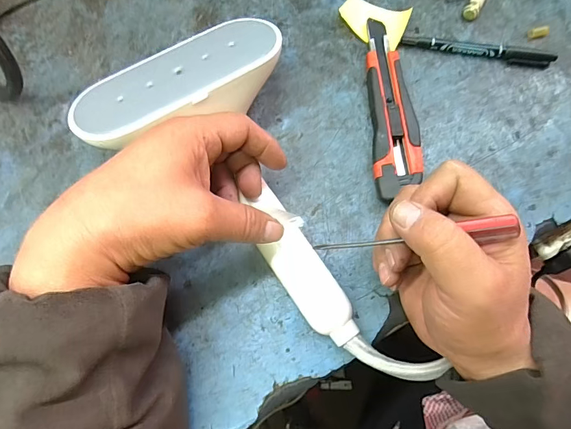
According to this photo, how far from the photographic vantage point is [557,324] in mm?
239

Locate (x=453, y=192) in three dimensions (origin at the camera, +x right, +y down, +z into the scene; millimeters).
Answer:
(98, -13, 228)

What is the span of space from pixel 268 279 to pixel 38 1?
37.1cm

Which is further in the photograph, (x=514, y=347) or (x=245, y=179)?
(x=245, y=179)

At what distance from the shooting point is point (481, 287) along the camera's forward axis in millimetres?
203

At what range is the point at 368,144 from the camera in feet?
1.110

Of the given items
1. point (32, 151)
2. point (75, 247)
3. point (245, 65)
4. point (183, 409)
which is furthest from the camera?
point (32, 151)

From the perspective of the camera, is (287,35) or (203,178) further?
(287,35)

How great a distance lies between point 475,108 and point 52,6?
423 millimetres

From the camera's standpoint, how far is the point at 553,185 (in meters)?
0.322

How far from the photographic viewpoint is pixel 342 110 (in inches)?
13.70

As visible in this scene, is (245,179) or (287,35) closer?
(245,179)

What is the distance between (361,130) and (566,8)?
0.244 metres

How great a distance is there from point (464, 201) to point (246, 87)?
0.560 ft

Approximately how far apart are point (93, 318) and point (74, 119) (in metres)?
0.156

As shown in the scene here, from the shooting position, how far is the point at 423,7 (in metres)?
0.383

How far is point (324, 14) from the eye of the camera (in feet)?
1.256

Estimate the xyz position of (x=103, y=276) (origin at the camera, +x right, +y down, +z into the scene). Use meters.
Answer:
(-0.094, 0.032, 0.202)

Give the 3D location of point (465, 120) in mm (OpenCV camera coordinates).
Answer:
(158, -82, 344)

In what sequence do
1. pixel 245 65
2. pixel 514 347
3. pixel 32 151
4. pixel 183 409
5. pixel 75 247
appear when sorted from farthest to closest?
pixel 32 151 → pixel 245 65 → pixel 183 409 → pixel 514 347 → pixel 75 247

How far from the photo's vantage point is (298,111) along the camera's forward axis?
350 mm

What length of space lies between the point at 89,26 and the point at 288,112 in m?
0.221

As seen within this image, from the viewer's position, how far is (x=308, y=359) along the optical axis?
28.3cm
